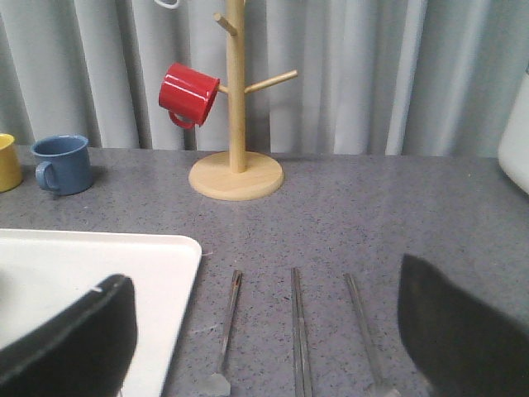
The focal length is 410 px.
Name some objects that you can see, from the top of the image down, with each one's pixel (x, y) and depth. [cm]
- red mug: [188, 94]; 56.5 cm
- blue mug: [64, 167]; 57.5 cm
- wooden mug tree: [238, 174]; 63.3 cm
- white tray: [42, 273]; 44.7 cm
- metal utensil: [302, 371]; 34.6 cm

